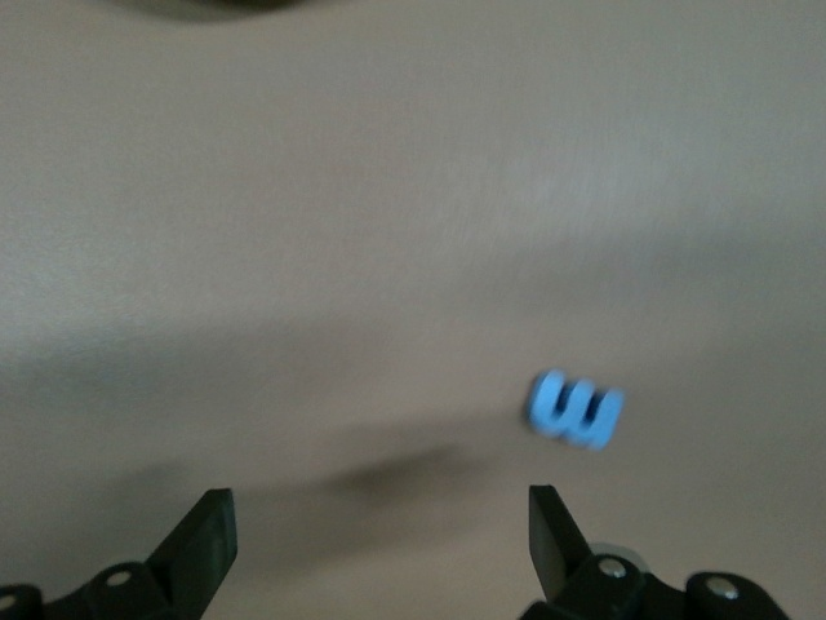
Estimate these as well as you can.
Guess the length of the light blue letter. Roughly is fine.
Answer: 4 cm
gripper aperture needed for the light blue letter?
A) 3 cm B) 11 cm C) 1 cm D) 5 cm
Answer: A) 3 cm
